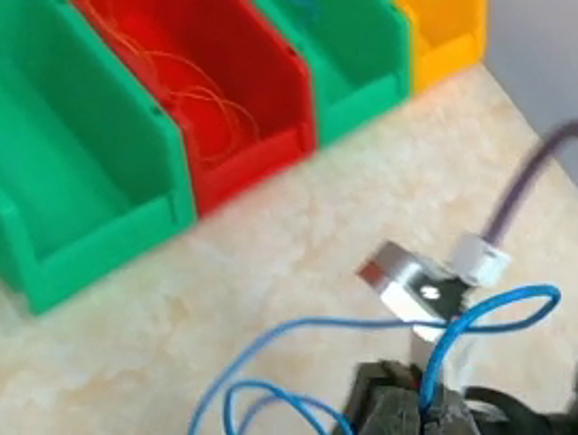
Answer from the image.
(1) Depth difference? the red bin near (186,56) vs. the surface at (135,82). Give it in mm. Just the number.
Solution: 131
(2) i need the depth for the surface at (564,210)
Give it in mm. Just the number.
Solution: 761
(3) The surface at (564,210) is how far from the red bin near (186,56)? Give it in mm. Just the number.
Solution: 365
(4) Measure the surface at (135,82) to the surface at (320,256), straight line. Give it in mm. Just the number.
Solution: 181
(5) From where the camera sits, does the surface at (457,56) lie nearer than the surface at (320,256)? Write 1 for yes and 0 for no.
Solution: 0
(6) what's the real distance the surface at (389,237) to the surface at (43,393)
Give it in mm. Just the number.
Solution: 285
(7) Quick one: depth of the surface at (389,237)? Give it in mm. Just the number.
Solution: 654
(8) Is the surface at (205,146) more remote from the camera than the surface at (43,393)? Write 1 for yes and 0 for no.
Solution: 1
